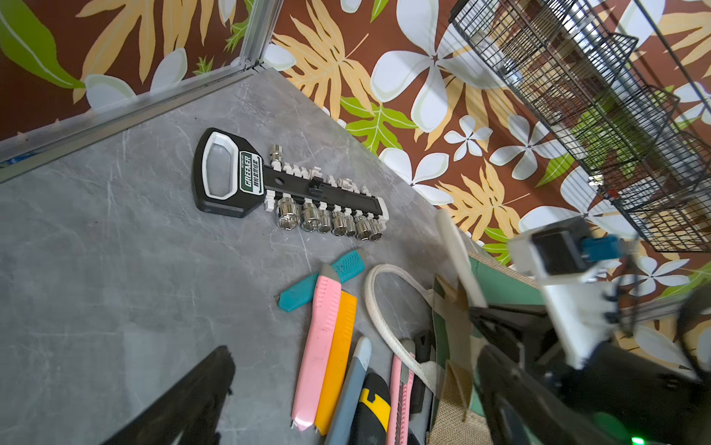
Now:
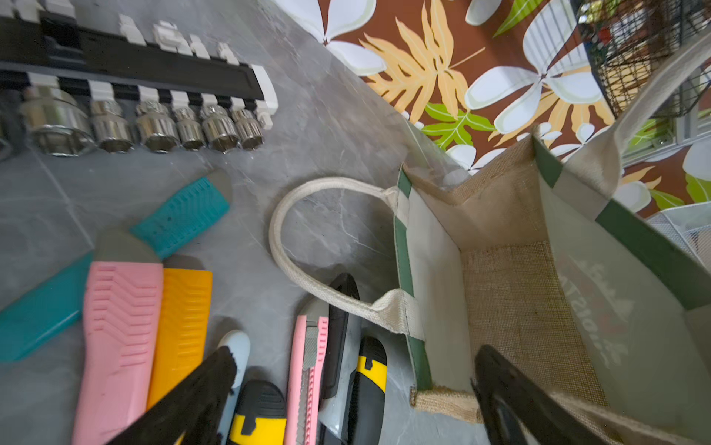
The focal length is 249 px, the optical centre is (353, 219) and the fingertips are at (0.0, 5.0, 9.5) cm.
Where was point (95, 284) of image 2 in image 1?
[320, 285]
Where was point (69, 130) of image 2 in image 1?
[315, 220]
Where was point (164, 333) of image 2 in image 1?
[338, 321]
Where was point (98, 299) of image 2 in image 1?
[320, 293]
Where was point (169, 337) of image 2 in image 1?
[340, 324]
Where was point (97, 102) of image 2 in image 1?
[321, 210]
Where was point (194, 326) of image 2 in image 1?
[349, 324]
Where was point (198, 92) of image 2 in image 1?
[355, 209]
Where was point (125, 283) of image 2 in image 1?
[330, 289]
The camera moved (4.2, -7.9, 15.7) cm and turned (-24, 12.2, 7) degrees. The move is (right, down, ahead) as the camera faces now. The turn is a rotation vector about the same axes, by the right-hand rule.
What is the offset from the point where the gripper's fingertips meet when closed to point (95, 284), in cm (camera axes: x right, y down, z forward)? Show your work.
Same point in image 1: (320, 285)
Lens distortion: small
Corrected for the turn = (320, 285) rotated by (24, -12.2, -7) degrees = (267, 186)
Disparity in x = 267 - 95 = 172 px
Pixels from centre = 267 - 353 = -86 px
Depth = (focal length * move right - pixels from centre * move ahead) / disparity = (249 * 4.2 - (-86) * 15.7) / 172 = (1045.8 - (-1350.2)) / 172 = 2396 / 172 = 13.9 cm
Right of the camera ~ -14.5 cm
Down from the camera ~ 3.4 cm
From the fingertips = (right, down, depth) - fingertips = (-14.5, 3.4, 13.9) - (0.0, 5.0, 9.5) = (-14.5, -1.6, 4.4) cm
If I closed now, would that point be between the fingertips? no
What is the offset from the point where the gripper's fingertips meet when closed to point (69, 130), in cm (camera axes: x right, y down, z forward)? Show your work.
Same point in image 1: (315, 220)
Lens distortion: small
Corrected for the turn = (315, 220) rotated by (24, -12.2, -7) degrees = (244, 115)
Disparity in x = 244 - 69 = 175 px
Pixels from centre = 244 - 353 = -109 px
Depth = (focal length * move right - pixels from centre * move ahead) / disparity = (249 * 4.2 - (-109) * 15.7) / 175 = (1045.8 - (-1711.3)) / 175 = 2757.1 / 175 = 15.8 cm
Right of the camera ~ -18.1 cm
Down from the camera ~ -5.3 cm
From the fingertips = (right, down, depth) - fingertips = (-18.1, -5.3, 15.8) - (0.0, 5.0, 9.5) = (-18.1, -10.3, 6.3) cm
If I closed now, would that point be between the fingertips? no
